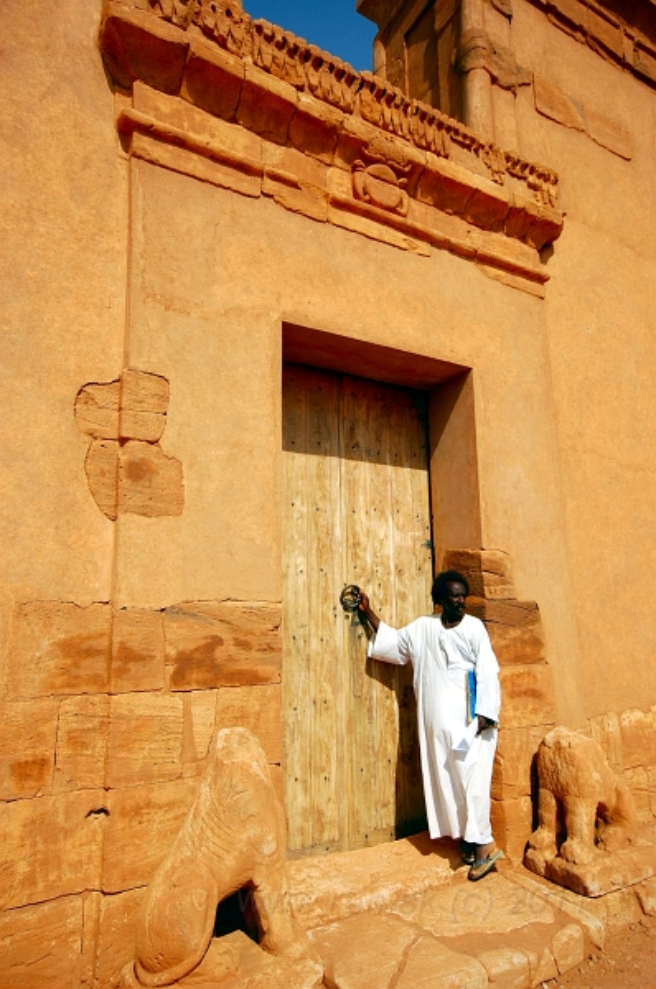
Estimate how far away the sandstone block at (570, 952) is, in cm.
275.4
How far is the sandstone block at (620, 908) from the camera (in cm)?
307.6
